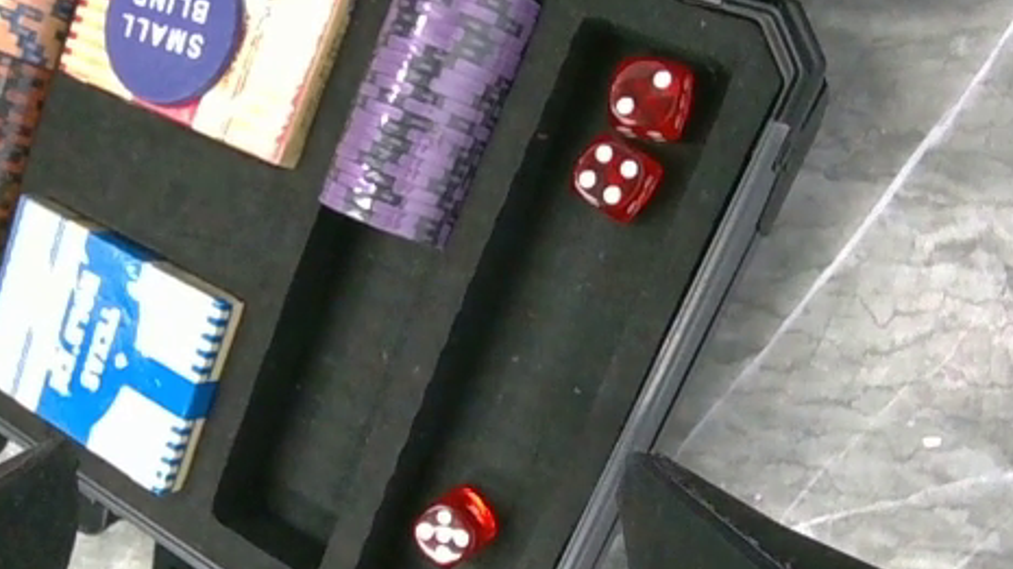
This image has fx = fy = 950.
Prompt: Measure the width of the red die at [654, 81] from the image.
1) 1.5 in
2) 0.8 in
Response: 2) 0.8 in

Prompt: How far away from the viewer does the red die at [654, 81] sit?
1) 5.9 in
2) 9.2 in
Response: 2) 9.2 in

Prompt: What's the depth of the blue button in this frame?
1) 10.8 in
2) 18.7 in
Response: 1) 10.8 in

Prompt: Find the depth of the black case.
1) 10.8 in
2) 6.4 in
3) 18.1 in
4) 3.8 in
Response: 1) 10.8 in

